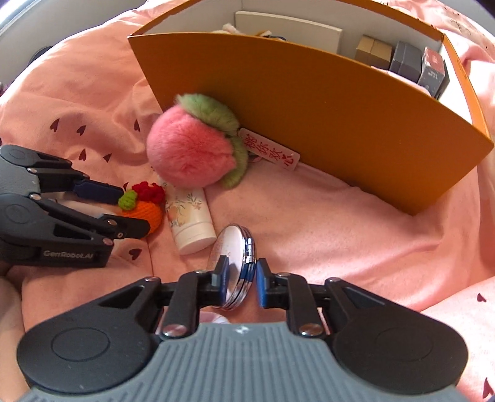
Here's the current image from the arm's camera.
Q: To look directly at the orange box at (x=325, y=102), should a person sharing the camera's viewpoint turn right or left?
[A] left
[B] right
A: B
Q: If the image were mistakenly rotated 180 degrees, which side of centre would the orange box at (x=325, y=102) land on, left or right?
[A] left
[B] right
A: A
